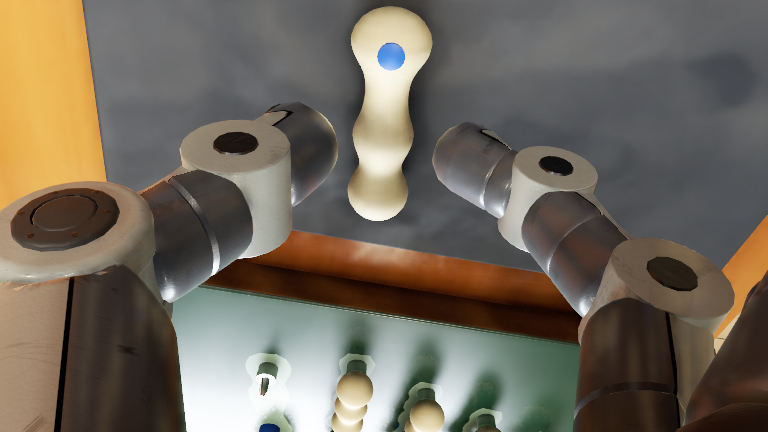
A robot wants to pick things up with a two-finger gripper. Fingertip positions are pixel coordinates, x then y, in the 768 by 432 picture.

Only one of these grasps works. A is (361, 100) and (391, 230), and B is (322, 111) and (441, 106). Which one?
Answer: B

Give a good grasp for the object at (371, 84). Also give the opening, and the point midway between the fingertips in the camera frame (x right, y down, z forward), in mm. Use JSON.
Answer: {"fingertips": [[325, 109], [442, 116]], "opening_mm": 42, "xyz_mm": [0, -37, 189]}

